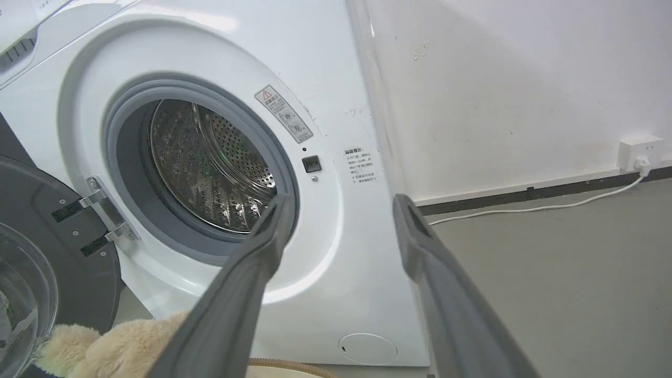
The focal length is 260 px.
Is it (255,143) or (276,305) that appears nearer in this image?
(255,143)

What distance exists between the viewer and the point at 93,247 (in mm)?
440

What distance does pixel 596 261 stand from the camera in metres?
0.59

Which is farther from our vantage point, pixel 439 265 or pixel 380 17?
pixel 380 17

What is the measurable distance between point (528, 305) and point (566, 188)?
452mm

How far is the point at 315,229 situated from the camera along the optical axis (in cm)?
40.4

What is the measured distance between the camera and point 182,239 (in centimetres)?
50.0

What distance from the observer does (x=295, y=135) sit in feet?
1.10

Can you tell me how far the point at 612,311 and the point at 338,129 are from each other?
68.1cm

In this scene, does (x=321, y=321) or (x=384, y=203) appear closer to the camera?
(x=384, y=203)

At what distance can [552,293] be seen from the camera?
0.57 m

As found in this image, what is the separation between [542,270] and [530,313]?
13.6cm

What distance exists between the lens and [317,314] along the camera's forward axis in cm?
47.5

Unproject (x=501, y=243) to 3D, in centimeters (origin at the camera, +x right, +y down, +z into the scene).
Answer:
(48.4, 16.5, 73.2)

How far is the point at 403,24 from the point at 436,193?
0.54 m

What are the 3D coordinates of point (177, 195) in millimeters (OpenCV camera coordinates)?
(-332, 18, 544)

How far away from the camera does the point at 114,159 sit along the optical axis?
0.42 m

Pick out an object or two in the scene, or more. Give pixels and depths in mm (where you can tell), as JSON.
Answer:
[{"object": "washing machine", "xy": [210, 163], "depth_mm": 533}, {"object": "power cord", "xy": [531, 210]}]
